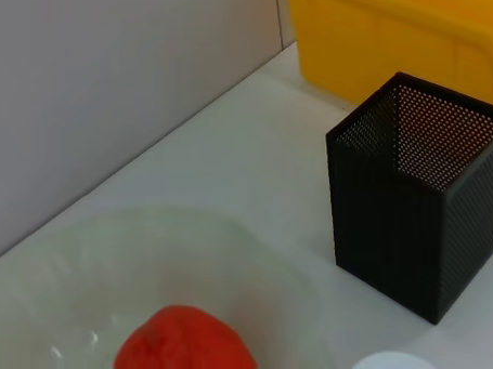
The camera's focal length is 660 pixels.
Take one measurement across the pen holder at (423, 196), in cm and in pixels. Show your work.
Physical size ≈ 12.7 cm
Edges: (375, 288), (448, 89)
Size in pixels = √((448 − 375)² + (288 − 89)²) = 212 px
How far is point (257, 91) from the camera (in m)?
0.578
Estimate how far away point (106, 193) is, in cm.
50.0
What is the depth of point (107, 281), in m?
0.404
